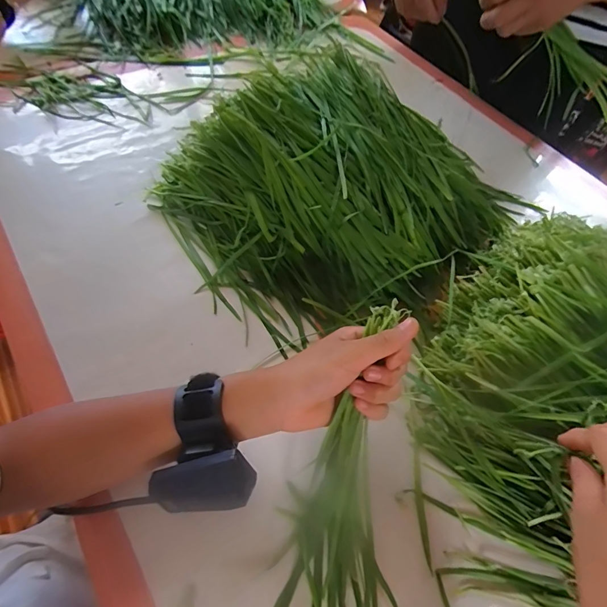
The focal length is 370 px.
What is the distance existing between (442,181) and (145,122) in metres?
0.438

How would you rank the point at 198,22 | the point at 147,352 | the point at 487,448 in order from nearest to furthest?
1. the point at 487,448
2. the point at 147,352
3. the point at 198,22

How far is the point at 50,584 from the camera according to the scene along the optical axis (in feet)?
1.047

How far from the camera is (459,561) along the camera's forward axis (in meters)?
0.294

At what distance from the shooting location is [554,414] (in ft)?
0.964

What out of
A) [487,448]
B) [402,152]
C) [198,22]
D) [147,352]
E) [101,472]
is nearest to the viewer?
[101,472]

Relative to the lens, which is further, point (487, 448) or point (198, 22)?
point (198, 22)

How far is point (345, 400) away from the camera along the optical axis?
0.953ft

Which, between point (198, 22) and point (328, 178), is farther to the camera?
point (198, 22)

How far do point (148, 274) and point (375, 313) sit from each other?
262 mm

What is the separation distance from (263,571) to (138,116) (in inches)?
23.19

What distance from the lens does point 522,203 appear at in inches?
20.74

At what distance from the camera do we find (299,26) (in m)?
0.737

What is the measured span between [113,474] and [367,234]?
314 millimetres

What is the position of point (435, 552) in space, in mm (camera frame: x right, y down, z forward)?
(106, 200, 296)

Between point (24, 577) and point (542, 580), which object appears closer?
point (542, 580)

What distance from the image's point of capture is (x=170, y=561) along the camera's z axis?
0.281 meters

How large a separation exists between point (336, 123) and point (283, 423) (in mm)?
347

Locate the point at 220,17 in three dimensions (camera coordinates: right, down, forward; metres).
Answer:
(-0.156, -0.538, 0.694)

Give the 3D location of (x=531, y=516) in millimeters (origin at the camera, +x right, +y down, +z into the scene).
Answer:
(183, 171, 296)

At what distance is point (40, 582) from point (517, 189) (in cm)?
74.4

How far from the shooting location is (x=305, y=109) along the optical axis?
1.442ft

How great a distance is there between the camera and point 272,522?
0.300 meters
